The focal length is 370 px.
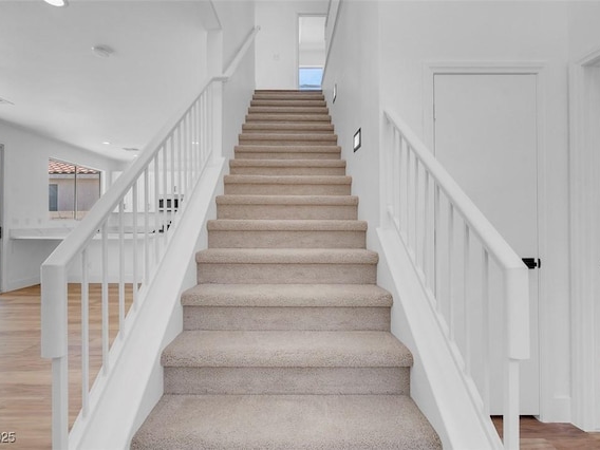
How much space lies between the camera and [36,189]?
622 centimetres

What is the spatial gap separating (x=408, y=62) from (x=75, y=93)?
4.19 m

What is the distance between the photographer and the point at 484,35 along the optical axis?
7.14 ft

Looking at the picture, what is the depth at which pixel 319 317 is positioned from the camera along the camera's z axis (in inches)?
71.4

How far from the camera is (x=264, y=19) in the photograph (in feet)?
24.0

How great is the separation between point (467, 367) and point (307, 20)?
8.31 meters

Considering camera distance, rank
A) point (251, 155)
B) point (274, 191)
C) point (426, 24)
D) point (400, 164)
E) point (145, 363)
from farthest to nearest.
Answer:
point (251, 155) → point (274, 191) → point (426, 24) → point (400, 164) → point (145, 363)

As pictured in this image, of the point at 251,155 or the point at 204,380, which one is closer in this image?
the point at 204,380

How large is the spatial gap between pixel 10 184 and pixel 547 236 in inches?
270

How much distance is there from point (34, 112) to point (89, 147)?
2.38 meters

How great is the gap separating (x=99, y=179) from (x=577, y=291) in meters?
9.02

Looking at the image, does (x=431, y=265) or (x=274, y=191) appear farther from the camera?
(x=274, y=191)

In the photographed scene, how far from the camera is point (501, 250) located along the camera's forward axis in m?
1.10

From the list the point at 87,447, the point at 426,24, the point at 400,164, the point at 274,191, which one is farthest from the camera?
the point at 274,191

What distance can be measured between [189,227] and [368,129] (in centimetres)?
125

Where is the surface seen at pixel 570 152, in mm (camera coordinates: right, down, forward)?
(1582, -423, 2175)

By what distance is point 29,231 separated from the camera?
19.3ft

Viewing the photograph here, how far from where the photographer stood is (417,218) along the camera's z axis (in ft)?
6.82

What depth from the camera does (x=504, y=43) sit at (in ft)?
7.15

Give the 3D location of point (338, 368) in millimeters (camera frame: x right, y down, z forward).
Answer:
(161, 599, 1542)

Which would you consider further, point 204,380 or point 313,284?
point 313,284

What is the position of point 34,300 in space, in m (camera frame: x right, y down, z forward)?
(-3.51, 1.00, 4.79)

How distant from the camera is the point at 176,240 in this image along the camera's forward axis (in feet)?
6.52
